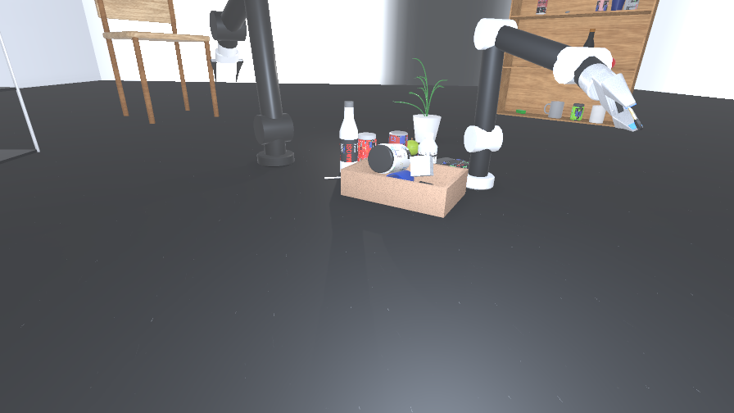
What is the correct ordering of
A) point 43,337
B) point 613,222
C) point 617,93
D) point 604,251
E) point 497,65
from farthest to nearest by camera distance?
point 497,65 → point 613,222 → point 604,251 → point 617,93 → point 43,337

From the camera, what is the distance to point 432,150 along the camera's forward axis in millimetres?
1144

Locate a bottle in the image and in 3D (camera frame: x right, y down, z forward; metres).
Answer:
(348, 137), at (-0.059, -0.222, 1.150)

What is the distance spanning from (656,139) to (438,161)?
135.0cm

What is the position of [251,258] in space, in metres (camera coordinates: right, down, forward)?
(-0.221, 0.099, 0.685)

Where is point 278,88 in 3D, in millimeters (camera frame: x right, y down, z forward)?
(-302, -402, 1219)

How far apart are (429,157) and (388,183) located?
146 mm

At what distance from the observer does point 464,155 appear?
4.819 ft

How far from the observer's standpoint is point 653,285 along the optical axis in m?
0.630

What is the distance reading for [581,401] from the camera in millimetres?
411

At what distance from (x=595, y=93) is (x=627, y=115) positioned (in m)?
0.090

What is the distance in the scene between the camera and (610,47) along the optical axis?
2.256 m

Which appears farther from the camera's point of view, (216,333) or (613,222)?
(613,222)

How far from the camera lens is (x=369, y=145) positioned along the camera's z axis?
48.62 inches

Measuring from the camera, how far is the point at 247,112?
8.005 ft

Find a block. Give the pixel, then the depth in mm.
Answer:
[421, 165], 983 mm

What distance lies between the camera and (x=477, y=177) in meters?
1.077

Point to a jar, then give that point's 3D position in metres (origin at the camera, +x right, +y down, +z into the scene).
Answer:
[389,158], at (0.059, -0.126, 0.945)

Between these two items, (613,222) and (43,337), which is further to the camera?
(613,222)

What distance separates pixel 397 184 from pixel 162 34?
174.4cm
